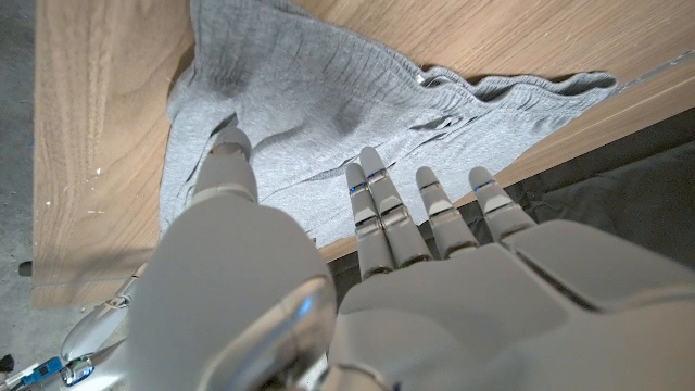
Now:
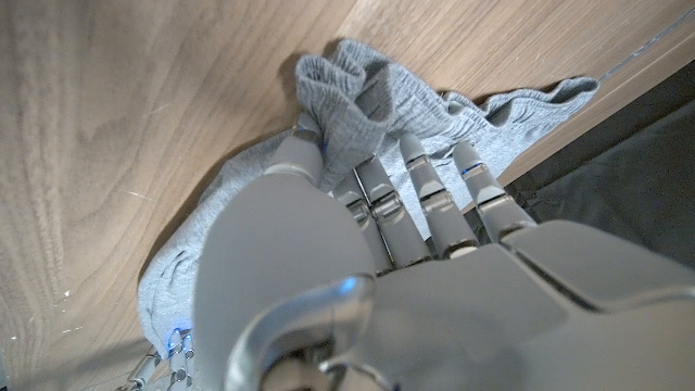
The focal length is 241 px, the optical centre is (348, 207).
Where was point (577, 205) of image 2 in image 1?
[579, 214]
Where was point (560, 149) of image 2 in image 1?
[577, 156]
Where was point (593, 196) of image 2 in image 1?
[598, 208]
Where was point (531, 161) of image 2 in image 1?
[544, 161]
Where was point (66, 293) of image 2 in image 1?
[98, 171]
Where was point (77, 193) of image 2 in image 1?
[125, 66]
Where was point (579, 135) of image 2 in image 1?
[599, 145]
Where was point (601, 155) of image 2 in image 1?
[615, 170]
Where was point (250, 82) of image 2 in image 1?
out of view
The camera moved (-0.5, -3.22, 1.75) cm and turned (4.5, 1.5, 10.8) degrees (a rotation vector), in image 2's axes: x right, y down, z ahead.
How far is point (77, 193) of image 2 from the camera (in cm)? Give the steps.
Match in image 1: (125, 66)
Lens distortion: small, but non-square pixels can throw off triangulation
Estimated depth ≈ 12.6 cm
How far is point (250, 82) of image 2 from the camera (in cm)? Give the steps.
Match in image 1: out of view, so can't triangulate
Estimated depth ≈ 11.9 cm
